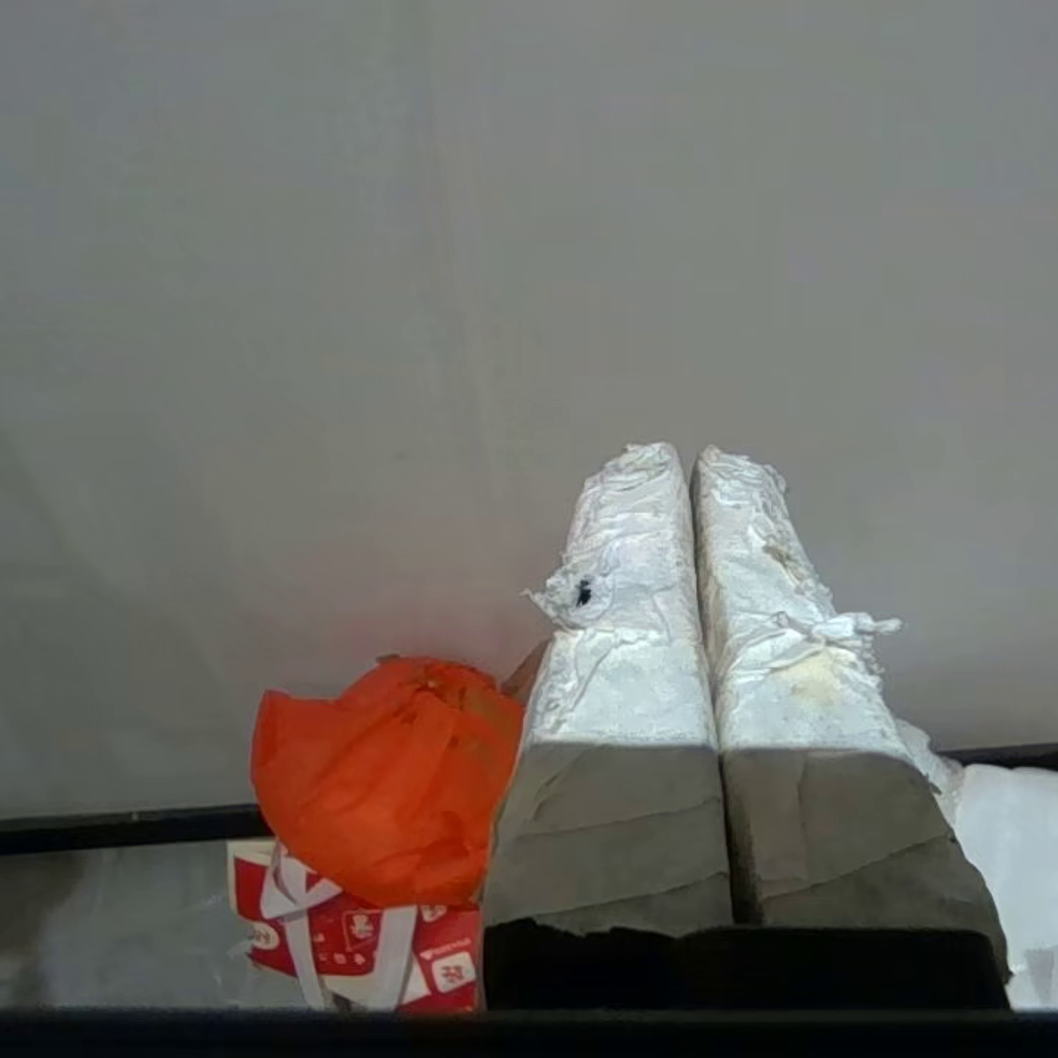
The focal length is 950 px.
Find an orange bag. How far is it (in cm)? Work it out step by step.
Location: (381, 761)
Opposite edges: (353, 894), (403, 658)
Size in pixels = √((403 - 353)² + (894 - 658)²) = 241 px
Actual size ≈ 18.8 cm
Distance from the camera = focal length · actual size / size in pixels = 950 · 18.8 / 241 = 74.1 cm
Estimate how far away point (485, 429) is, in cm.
68.3
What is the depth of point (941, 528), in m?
0.76
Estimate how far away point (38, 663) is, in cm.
82.6
